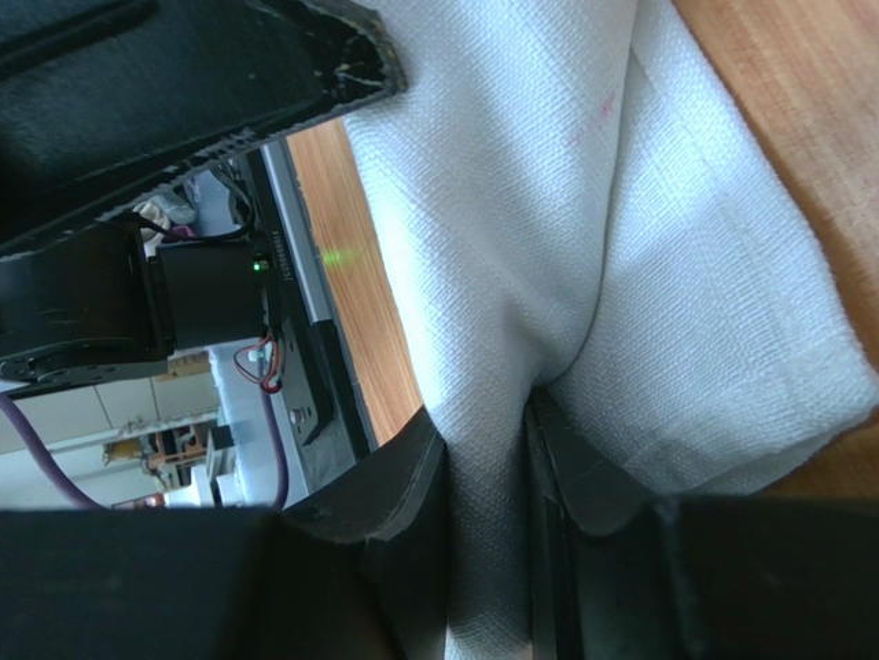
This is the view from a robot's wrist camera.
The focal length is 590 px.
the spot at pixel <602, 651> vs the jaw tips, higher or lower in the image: Lower.
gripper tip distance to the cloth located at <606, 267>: 4.9 cm.
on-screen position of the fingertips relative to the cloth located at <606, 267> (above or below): Below.
